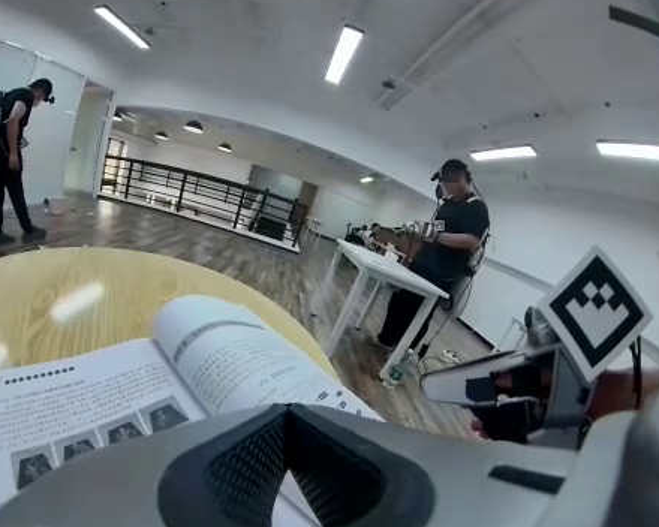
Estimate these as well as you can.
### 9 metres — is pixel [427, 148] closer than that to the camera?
Yep.

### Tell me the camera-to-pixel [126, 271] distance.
~0.29 metres.

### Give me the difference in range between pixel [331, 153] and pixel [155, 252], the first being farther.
~2.44 metres.

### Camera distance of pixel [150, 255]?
~0.39 metres.

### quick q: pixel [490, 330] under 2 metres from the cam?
Nope.

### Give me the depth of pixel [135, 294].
~0.25 metres.

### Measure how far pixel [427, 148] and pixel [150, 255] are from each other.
~5.57 metres.

